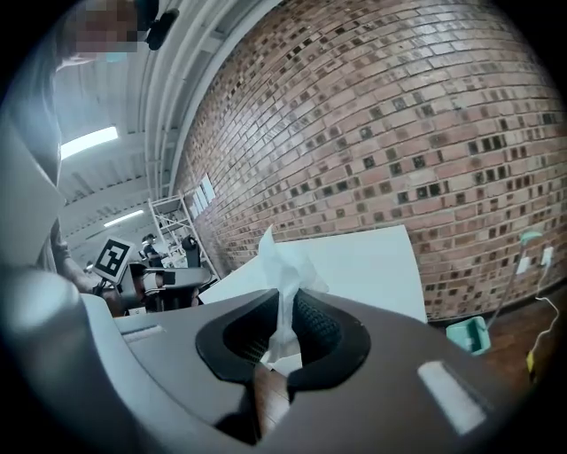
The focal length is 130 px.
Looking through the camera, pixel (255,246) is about 1180 millimeters away.
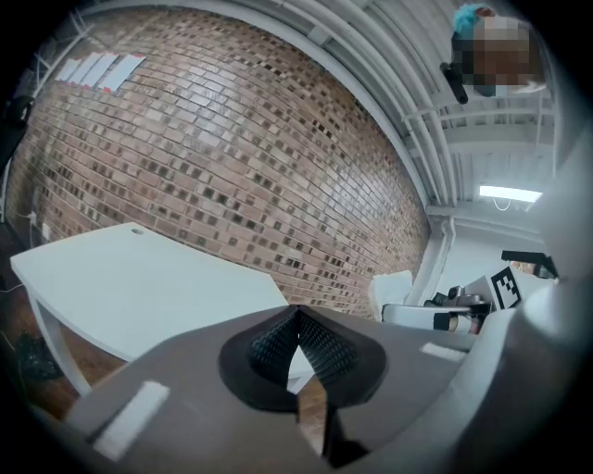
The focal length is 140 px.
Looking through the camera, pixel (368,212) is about 1151 millimeters away.
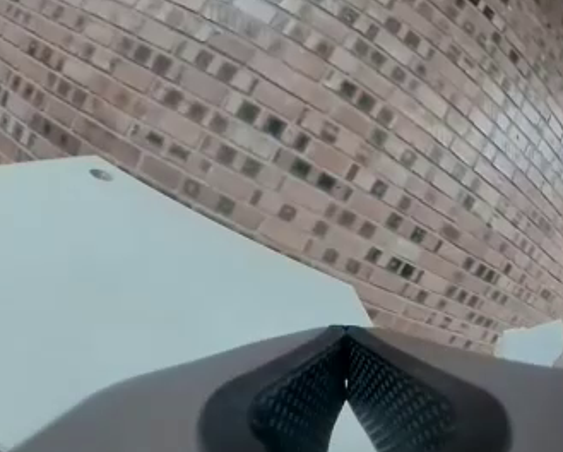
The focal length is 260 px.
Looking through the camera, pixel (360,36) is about 556 millimeters away.
